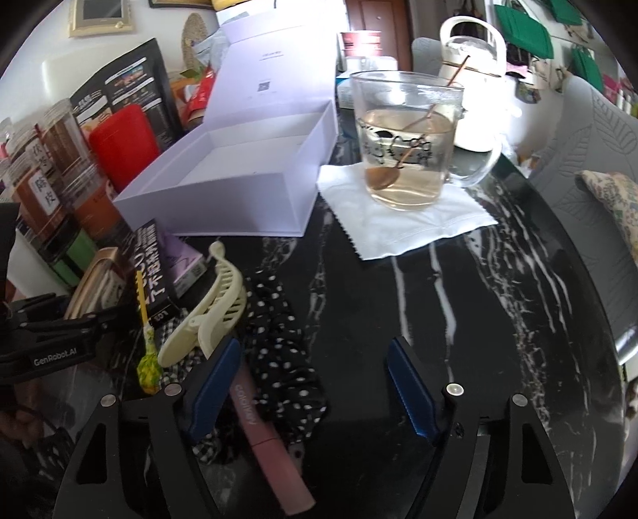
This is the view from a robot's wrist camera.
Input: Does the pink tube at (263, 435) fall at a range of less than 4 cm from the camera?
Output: No
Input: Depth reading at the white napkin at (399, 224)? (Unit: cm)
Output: 18.4 cm
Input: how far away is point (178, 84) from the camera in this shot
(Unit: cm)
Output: 42.7 cm
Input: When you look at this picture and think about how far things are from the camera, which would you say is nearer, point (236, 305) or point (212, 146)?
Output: Point (236, 305)
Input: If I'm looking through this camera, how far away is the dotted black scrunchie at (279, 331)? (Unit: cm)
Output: 12.1 cm
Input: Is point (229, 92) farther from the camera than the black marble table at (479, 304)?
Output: Yes
